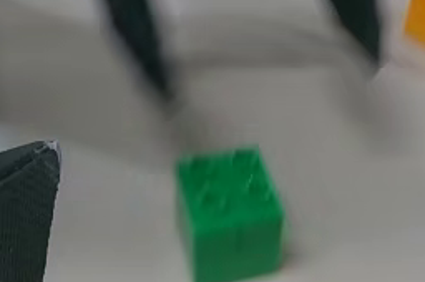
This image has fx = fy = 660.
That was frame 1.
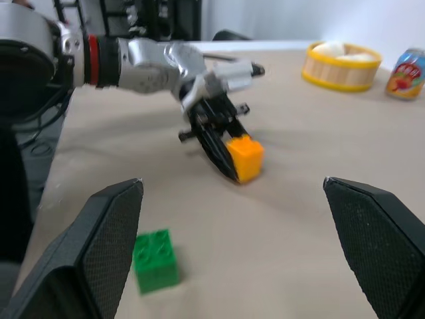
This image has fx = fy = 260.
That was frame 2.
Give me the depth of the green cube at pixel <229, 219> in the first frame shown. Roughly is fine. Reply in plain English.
It's about 21 centimeters away.
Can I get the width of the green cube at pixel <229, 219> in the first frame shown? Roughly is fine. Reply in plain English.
Probably around 3 centimeters.
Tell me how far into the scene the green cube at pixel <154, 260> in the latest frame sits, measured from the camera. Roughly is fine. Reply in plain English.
Maybe 19 centimeters.
